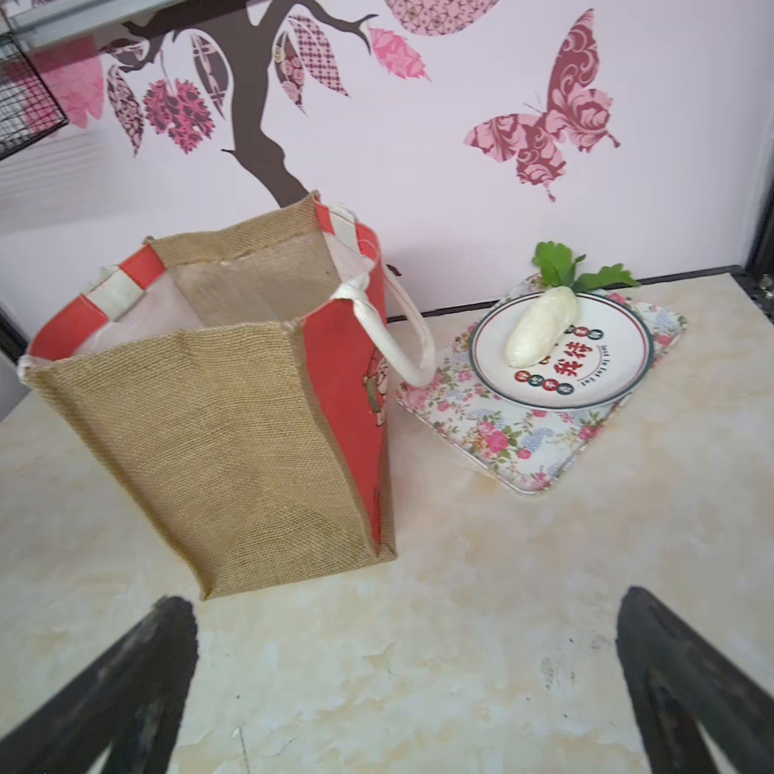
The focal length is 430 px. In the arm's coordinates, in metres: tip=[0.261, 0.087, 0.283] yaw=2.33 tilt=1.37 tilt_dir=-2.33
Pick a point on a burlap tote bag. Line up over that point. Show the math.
Burlap tote bag: at (209, 366)
Going straight down, the gripper lands: below the image
Error right in the image ≈ -0.145 m
Error up in the image ≈ 0.181 m
Image right, in the arm's axes = (cos(yaw), sin(yaw)) = (cos(2.33), sin(2.33)) = (-0.688, 0.725)
Image up, in the arm's axes = (-sin(yaw), cos(yaw)) = (-0.725, -0.688)
Move = error right * image right + error up * image up = -0.145 * (-0.688, 0.725) + 0.181 * (-0.725, -0.688) = (-0.031, -0.230) m
Goal = tip + move = (0.261, 0.087) + (-0.031, -0.230) = (0.230, -0.143) m
Length of the move = sqrt((-0.031)^2 + (-0.230)^2) = 0.232 m
Lined up already (within 0.02 m)? 0.232 >= 0.02, so no
